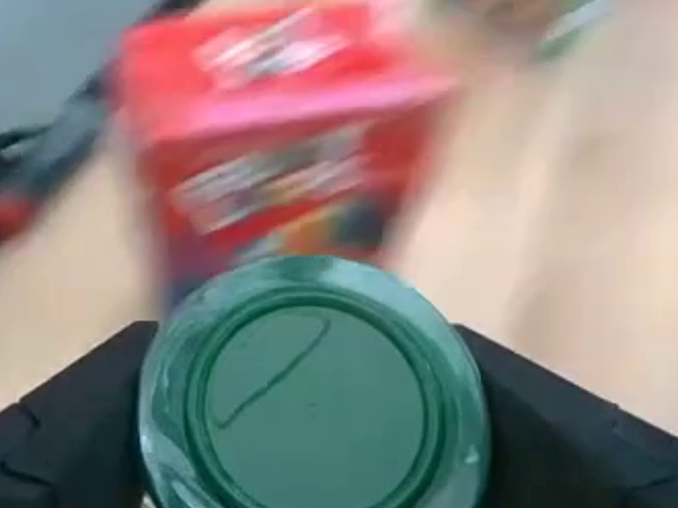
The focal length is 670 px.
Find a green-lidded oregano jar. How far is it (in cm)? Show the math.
Pixel: (313, 400)
Edges: (136, 427), (490, 427)
Size in the image = 490 - 136 = 354 px
Physical size: about 4.4 cm
Distance from the camera = focal length * physical size / size in the image = 670 * 4.4 / 354 = 8.3 cm
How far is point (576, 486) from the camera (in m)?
0.065
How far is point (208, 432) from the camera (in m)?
0.081
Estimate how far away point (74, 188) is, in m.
0.284
